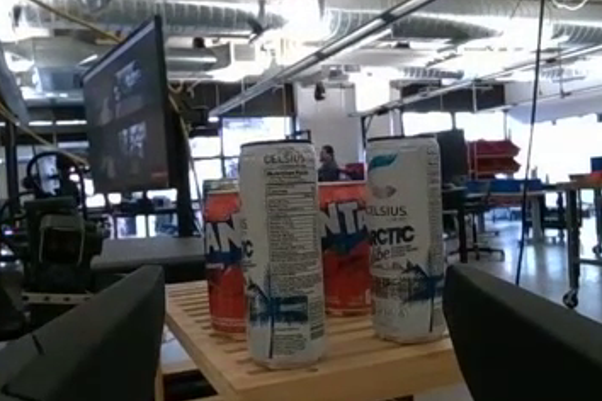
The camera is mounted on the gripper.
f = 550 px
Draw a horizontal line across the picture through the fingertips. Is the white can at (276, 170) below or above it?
Above
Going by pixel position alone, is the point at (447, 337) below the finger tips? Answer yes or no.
Yes
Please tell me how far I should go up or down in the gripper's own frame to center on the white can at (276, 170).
Down by 0.063 m
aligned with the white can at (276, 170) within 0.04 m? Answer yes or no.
No
